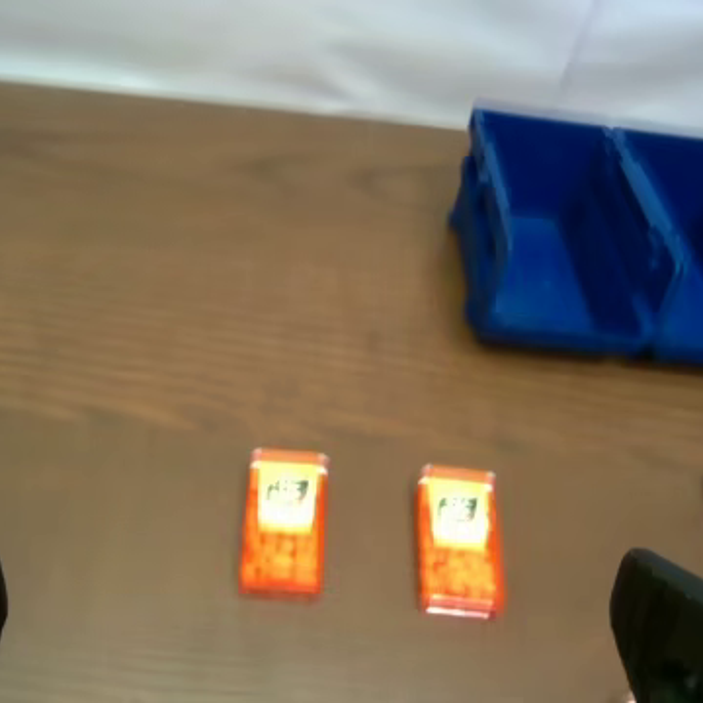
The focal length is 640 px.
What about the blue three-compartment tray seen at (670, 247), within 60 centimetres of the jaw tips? yes
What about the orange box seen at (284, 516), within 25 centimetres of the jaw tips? yes
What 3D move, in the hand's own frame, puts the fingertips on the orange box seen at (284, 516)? 1.5 centimetres left / 12.2 centimetres down / 15.5 centimetres forward
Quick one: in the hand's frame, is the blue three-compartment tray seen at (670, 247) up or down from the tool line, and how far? 2.8 centimetres down
